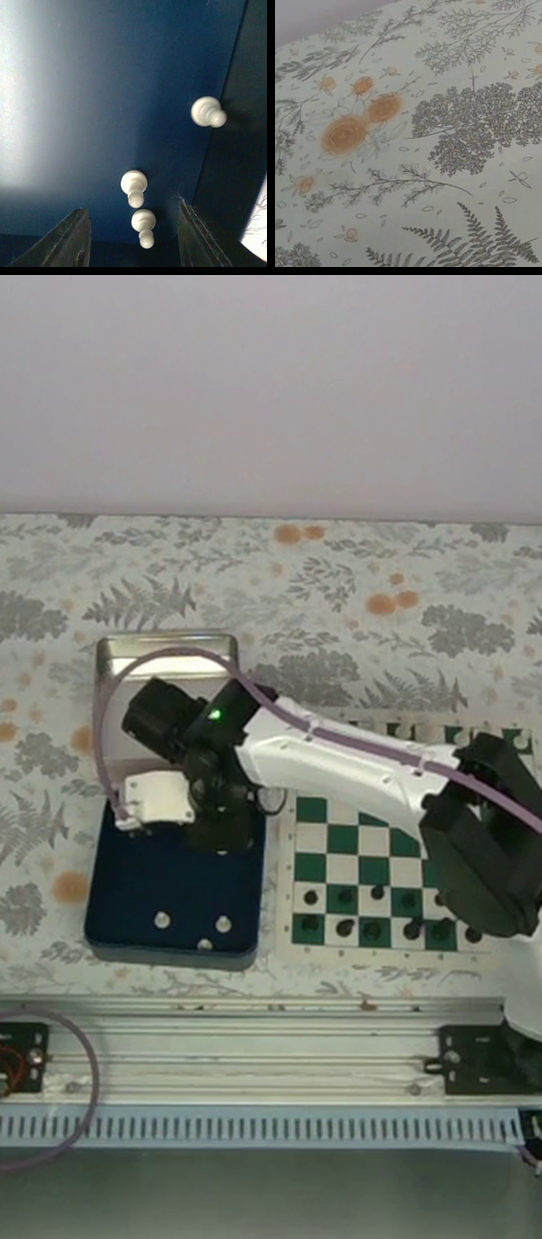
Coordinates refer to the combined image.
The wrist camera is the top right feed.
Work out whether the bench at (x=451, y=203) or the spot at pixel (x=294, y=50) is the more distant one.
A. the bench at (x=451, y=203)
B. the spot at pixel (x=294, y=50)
B
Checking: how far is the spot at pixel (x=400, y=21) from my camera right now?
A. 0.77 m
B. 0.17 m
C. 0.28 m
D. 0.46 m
D
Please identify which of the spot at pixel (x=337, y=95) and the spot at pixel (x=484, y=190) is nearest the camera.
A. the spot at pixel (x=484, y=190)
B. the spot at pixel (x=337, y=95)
A
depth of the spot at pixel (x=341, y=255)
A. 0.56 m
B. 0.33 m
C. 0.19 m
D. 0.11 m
B
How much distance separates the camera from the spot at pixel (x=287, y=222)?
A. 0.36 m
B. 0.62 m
A
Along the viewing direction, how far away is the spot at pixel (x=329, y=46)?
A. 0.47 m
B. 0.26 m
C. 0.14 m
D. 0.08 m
A
